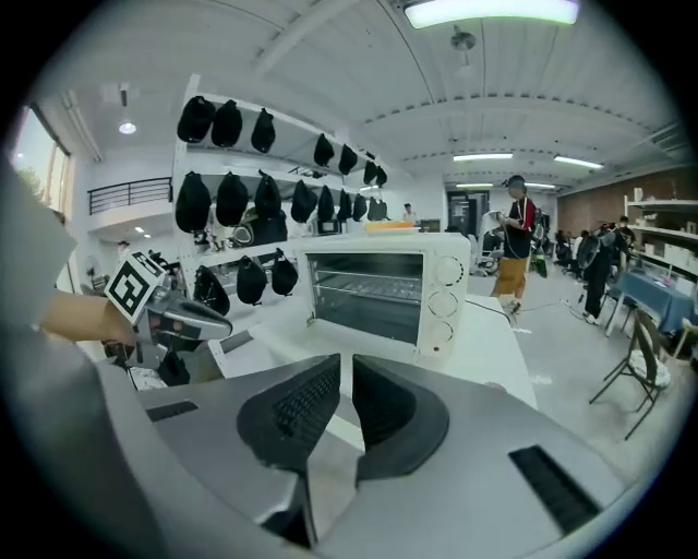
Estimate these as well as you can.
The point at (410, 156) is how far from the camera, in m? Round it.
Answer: Looks like 3.64 m.
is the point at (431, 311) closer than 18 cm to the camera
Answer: no
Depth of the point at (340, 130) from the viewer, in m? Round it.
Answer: Maybe 2.06 m.
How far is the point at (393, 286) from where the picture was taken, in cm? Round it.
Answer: Around 39 cm.
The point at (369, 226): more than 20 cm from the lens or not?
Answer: yes
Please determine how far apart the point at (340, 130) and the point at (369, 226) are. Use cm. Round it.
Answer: The distance is about 268 cm.
